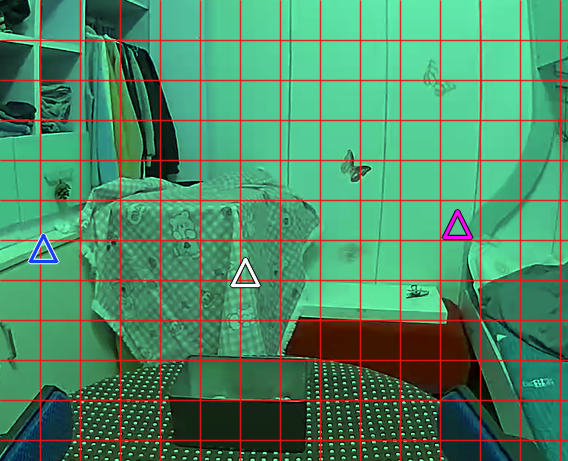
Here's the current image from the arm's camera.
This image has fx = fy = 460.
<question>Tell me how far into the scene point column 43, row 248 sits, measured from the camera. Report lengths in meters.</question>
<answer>About 1.07 m</answer>
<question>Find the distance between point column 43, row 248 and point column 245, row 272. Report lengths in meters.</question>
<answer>About 0.54 m</answer>
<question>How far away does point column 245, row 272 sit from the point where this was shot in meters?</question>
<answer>About 1.20 m</answer>
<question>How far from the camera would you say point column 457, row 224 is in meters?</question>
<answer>About 1.81 m</answer>
